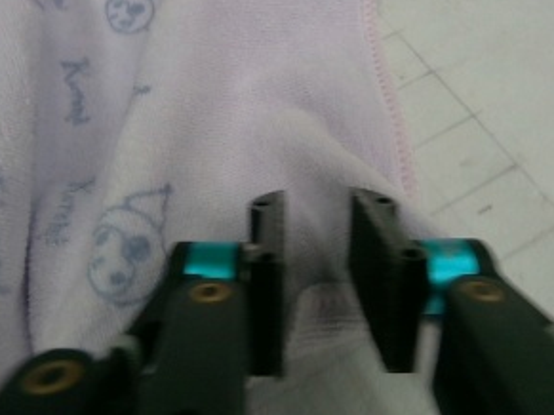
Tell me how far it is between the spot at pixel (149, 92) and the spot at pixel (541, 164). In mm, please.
approx. 109 millimetres
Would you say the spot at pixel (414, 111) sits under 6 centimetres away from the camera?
nope
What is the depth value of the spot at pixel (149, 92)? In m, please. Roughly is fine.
approx. 0.11 metres
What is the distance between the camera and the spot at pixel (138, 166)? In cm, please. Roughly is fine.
approx. 10 centimetres
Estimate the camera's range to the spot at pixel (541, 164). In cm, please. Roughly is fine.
approx. 11 centimetres
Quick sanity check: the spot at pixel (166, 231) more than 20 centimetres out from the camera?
nope
